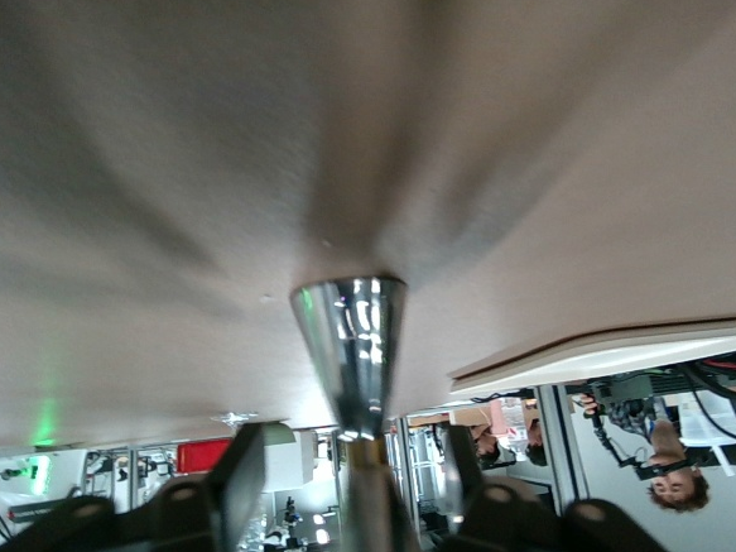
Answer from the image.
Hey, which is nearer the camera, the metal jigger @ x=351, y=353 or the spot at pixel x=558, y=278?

The metal jigger @ x=351, y=353

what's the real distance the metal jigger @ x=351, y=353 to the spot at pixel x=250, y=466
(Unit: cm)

4.4 cm

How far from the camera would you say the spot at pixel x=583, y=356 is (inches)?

13.5 in

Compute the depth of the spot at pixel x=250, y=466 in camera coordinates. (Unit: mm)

144 mm

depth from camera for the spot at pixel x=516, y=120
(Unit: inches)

3.2 in

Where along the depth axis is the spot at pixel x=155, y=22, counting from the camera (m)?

0.056 m

